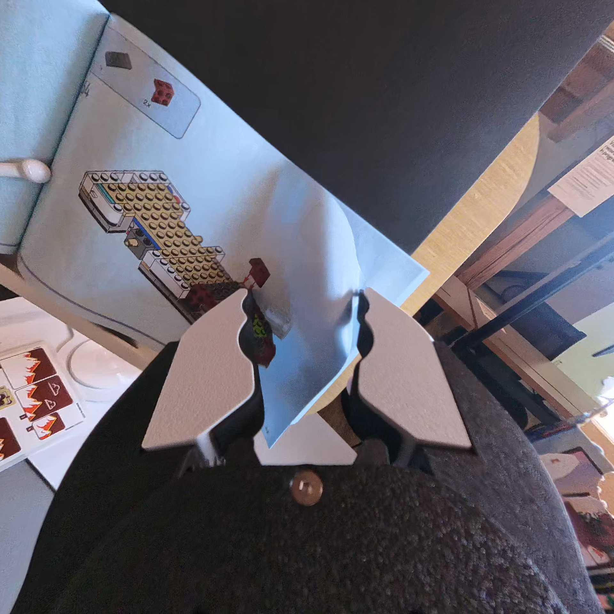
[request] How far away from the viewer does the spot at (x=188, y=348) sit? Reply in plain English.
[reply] The scene depth at the spot at (x=188, y=348) is 8.8 cm.
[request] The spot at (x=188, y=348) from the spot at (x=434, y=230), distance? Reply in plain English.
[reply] The real-world distance between the spot at (x=188, y=348) and the spot at (x=434, y=230) is approximately 11.8 cm.
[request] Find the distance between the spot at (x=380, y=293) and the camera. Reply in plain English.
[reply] The spot at (x=380, y=293) is at a depth of 13.0 cm.
